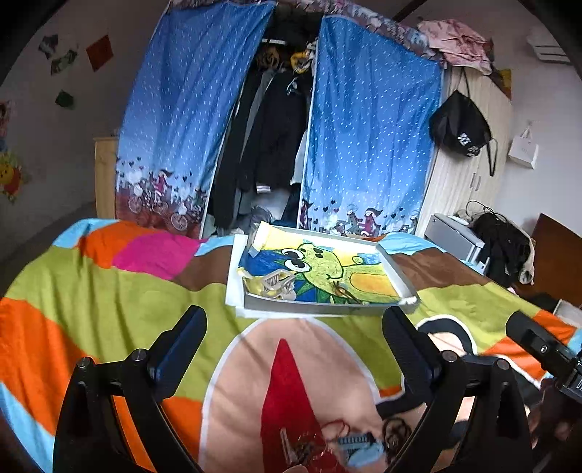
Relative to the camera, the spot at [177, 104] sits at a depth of 789 millimeters.
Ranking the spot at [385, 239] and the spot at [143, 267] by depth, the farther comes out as the spot at [385, 239].
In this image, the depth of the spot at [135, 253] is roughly 430 millimeters.
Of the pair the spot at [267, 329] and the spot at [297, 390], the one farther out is the spot at [267, 329].
